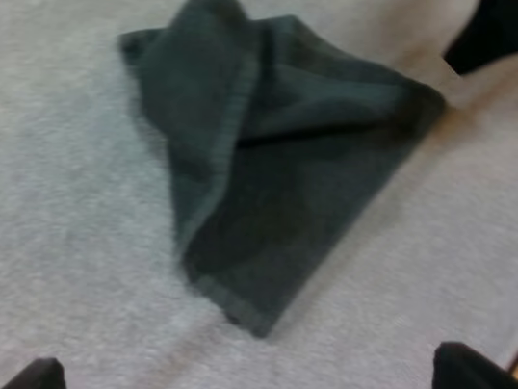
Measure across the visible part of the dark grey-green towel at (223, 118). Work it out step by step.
Real size ≈ 22.8 cm
Endpoints: (120, 37), (353, 220)
Size in the image = √((353 − 120)² + (220 − 37)²) = 296 px
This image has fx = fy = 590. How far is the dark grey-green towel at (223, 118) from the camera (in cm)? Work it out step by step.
Depth = focal length × real size / size in the image = 590 × 22.8 / 296 = 45.4 cm
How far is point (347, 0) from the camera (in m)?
0.522
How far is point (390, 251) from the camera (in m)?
0.403
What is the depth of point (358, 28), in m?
0.506
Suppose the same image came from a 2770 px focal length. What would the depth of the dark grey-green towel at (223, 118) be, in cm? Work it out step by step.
Depth = focal length × real size / size in the image = 2770 × 22.8 / 296 = 213.4 cm
